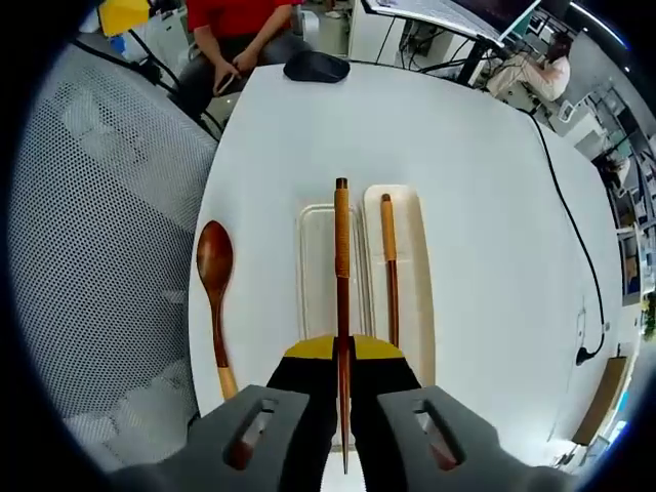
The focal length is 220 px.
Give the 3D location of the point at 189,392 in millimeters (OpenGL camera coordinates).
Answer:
(-176, -179, -160)

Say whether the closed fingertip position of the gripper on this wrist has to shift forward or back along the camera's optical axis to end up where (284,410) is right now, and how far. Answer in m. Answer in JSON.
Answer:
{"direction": "back", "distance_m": 0.078}

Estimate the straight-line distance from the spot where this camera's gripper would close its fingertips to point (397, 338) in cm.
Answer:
5.9

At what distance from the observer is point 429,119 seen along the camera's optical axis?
0.804 feet

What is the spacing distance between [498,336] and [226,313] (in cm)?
27.9

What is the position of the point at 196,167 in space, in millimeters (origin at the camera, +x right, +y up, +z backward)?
(-167, 85, -204)

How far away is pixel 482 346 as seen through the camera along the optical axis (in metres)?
0.17

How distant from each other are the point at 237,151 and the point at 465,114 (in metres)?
0.34

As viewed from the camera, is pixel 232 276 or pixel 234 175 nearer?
pixel 232 276

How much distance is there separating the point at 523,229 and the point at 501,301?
0.11 m

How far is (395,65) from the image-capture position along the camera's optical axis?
4.819 ft

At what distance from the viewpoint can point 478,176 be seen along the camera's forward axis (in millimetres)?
224

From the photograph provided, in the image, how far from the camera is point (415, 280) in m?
0.18

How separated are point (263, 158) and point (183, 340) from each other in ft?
0.74

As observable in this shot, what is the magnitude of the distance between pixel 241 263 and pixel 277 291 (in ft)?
0.14

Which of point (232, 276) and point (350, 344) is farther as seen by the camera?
point (232, 276)

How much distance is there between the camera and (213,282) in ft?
0.55

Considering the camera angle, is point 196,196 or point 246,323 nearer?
point 246,323

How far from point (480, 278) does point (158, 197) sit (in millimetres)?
343

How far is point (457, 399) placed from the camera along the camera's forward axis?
153 mm

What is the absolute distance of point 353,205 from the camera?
0.661 feet

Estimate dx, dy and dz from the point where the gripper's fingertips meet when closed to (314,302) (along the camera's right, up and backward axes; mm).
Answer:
(-32, 3, -48)

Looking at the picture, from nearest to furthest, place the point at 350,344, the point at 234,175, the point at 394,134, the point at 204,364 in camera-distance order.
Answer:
the point at 350,344 → the point at 204,364 → the point at 234,175 → the point at 394,134

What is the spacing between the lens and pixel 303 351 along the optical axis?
8.9cm

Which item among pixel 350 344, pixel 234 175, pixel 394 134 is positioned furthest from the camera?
pixel 394 134

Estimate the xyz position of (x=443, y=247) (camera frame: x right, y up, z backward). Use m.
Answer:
(0.103, -0.007, -0.196)

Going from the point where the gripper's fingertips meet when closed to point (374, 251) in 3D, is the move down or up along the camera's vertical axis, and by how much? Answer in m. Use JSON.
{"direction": "up", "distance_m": 0.045}
